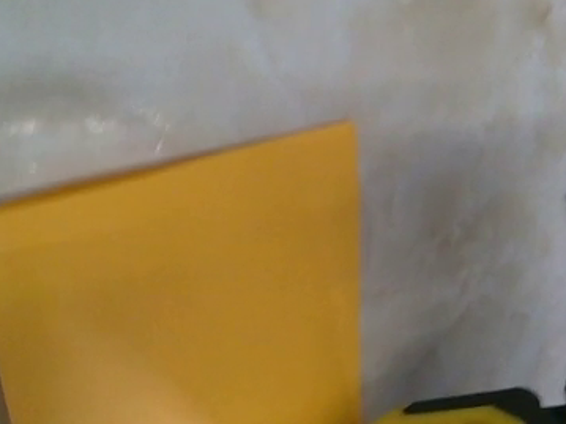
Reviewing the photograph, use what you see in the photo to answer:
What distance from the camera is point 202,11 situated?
0.125 m

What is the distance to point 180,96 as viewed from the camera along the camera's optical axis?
12.5cm

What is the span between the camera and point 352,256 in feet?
0.560

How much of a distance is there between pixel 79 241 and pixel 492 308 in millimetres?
172

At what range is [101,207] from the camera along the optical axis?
11.7cm

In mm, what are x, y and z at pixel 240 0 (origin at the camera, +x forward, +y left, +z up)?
(130, 9, 44)

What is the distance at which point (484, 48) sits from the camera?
0.651 ft

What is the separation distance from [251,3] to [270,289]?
6.6cm

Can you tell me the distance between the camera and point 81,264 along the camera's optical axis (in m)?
0.116

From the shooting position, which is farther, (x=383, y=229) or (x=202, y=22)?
(x=383, y=229)

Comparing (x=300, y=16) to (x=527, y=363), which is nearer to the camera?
(x=300, y=16)

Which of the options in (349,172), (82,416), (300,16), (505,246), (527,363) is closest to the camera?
(82,416)

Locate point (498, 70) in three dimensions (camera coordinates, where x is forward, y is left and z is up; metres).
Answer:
(0.207, -0.072, 0.047)

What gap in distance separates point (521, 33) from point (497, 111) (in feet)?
0.092

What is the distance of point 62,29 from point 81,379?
65 millimetres

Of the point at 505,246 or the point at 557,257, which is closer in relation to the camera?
the point at 505,246

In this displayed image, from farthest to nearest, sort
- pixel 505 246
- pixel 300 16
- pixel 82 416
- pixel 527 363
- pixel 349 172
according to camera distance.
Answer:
pixel 527 363 > pixel 505 246 > pixel 349 172 > pixel 300 16 > pixel 82 416

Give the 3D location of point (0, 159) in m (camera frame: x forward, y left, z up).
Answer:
(0.103, 0.047, 0.009)

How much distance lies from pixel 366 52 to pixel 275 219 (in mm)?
50

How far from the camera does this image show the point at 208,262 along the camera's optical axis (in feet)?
0.448

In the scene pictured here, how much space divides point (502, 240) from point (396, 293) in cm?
6.4

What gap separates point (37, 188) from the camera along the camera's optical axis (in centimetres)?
10.8

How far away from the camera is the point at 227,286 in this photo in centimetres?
14.1
